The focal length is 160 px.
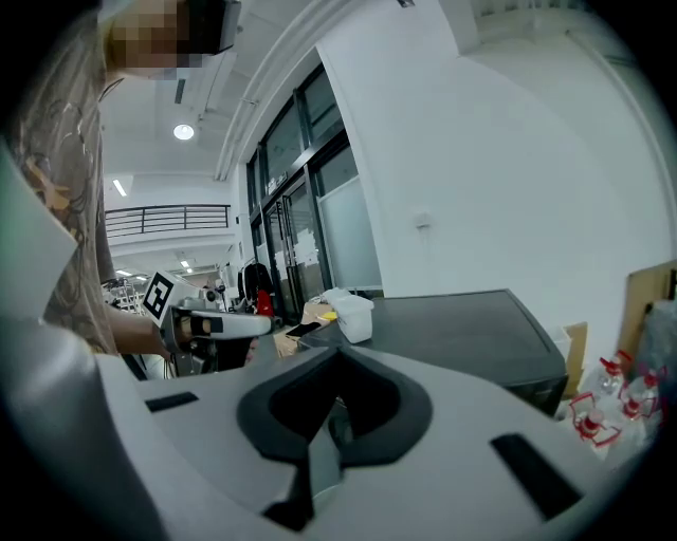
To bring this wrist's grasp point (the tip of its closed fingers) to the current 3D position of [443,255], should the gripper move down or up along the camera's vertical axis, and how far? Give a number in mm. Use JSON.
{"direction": "up", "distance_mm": 136}

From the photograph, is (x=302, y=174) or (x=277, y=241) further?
(x=277, y=241)

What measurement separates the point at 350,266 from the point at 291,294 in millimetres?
1366

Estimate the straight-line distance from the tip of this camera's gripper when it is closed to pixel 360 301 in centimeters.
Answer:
30.8

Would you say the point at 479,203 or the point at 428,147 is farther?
the point at 428,147

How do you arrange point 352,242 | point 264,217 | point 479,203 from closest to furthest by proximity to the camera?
point 479,203, point 352,242, point 264,217

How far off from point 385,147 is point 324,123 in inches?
64.73

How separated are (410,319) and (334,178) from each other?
192.0 cm

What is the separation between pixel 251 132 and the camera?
271.6 cm

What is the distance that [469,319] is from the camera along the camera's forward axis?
32.6cm

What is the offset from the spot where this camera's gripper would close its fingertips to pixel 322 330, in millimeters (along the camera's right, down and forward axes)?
(-45, 145, 382)

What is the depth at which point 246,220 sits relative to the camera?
11.880 feet

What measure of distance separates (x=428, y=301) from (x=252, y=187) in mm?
4451

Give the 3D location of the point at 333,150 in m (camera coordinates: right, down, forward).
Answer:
(-0.059, -1.494, 1.739)

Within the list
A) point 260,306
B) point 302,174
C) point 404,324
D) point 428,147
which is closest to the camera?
point 404,324

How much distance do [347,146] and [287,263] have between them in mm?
1970

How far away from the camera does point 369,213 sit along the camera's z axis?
1.16 metres

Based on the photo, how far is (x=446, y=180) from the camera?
0.77 m

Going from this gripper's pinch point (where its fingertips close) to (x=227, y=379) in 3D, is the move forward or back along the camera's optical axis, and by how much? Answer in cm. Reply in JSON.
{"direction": "back", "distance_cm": 5.4}

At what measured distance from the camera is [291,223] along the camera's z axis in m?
2.50

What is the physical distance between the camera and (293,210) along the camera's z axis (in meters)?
2.42

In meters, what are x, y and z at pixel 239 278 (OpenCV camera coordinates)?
(-2.161, 0.215, 3.154)

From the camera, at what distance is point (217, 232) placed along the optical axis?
3826 mm

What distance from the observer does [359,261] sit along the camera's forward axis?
171.9 centimetres

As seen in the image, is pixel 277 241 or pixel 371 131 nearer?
pixel 371 131

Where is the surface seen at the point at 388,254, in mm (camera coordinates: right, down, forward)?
(360, -104, 1104)

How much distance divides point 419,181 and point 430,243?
1.338 ft
